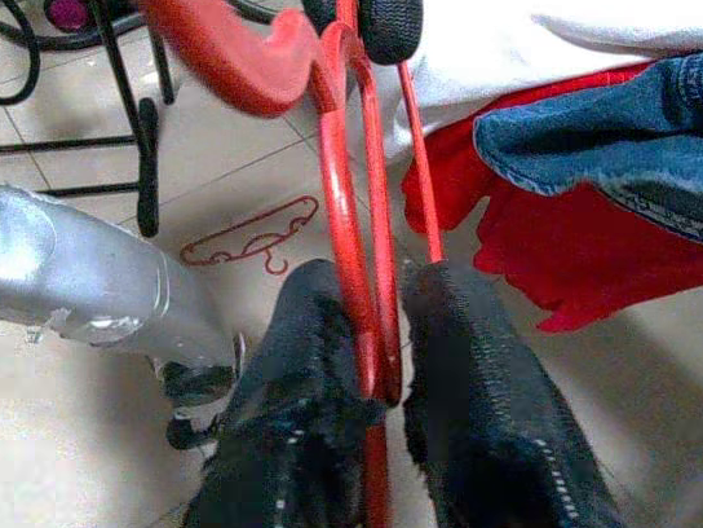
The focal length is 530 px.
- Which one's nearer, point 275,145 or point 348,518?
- Point 348,518
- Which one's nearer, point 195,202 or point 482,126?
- Point 482,126
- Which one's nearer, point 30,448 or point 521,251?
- Point 521,251
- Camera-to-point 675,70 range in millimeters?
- ~244 mm
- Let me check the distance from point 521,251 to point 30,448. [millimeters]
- ~739 mm
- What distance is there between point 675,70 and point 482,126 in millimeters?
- ~103 mm
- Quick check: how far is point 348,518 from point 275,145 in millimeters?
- ~1225 mm
